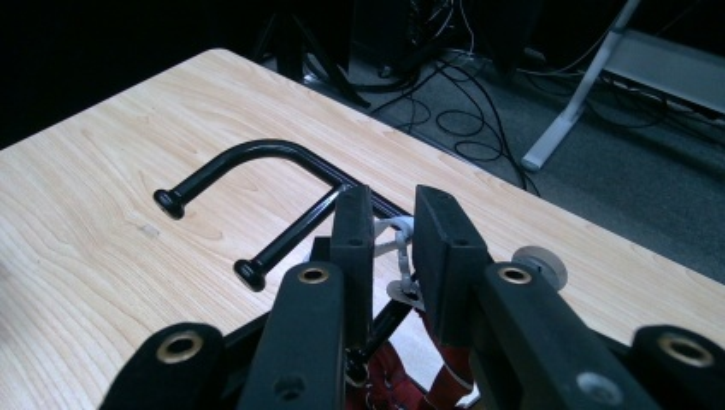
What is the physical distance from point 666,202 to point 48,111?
1.92m

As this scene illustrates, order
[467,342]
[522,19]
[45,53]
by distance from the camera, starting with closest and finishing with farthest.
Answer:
[467,342] < [45,53] < [522,19]

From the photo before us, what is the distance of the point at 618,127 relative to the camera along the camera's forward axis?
1.50 m

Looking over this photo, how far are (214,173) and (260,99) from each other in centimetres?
37.7

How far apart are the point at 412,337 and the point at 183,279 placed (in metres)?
0.20

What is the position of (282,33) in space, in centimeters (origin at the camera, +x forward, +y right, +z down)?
(139.6, -29.7, -64.7)

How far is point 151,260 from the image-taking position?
1.105 ft

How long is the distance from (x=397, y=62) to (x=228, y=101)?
3.936ft

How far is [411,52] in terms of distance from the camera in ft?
5.26

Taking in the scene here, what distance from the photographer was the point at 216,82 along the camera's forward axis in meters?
0.52

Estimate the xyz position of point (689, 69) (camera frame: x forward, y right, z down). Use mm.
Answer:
(1172, 1040, -430)

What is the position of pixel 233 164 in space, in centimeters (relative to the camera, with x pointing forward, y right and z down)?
(15.5, -5.3, -1.7)

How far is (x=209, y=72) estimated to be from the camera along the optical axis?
537 mm

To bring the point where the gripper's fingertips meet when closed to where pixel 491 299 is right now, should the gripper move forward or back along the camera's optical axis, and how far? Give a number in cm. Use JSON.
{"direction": "back", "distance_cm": 4.4}

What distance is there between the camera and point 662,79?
4.035 feet

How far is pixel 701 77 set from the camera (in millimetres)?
1165

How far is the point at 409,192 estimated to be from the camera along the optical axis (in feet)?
1.30

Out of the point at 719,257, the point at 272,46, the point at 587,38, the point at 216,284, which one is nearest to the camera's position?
the point at 216,284

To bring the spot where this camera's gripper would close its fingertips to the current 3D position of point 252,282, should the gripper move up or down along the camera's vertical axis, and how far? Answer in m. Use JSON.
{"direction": "down", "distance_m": 0.019}

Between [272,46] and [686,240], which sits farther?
[272,46]

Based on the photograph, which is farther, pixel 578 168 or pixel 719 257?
pixel 578 168

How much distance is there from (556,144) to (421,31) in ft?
2.49

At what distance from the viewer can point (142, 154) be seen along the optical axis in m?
0.42

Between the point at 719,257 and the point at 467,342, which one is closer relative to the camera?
the point at 467,342

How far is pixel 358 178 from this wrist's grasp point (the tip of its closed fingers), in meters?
0.30

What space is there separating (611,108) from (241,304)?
1.80 metres

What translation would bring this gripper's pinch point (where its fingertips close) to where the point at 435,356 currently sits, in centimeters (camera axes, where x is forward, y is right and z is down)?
(18.7, 5.0, 11.6)
